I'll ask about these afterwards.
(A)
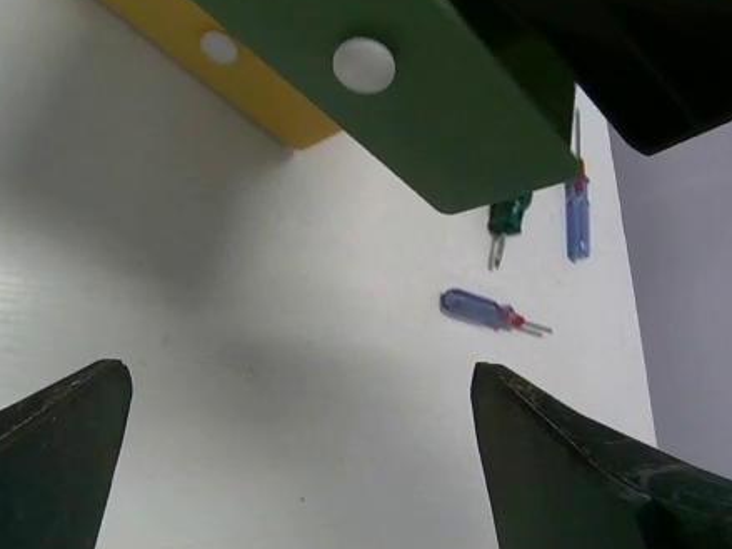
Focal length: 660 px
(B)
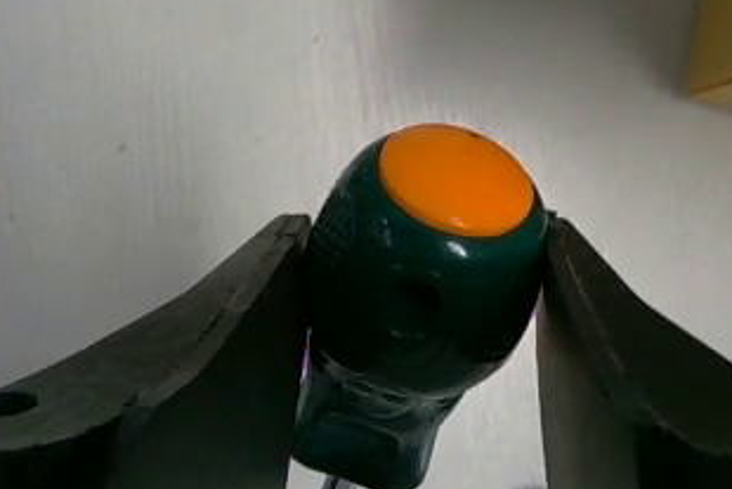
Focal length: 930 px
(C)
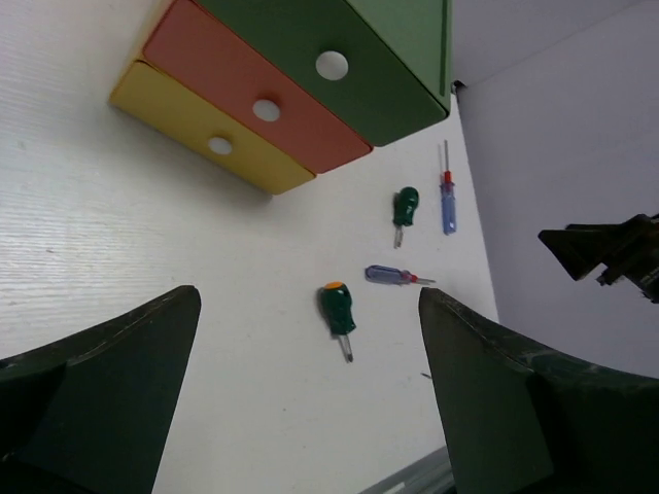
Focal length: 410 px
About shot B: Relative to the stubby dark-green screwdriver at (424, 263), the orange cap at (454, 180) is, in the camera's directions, 0 cm right, 1 cm up and 0 cm forward.
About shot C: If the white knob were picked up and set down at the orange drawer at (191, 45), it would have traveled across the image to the left.
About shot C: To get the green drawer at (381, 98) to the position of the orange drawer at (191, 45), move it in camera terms 14 cm left, 3 cm up and 2 cm back.
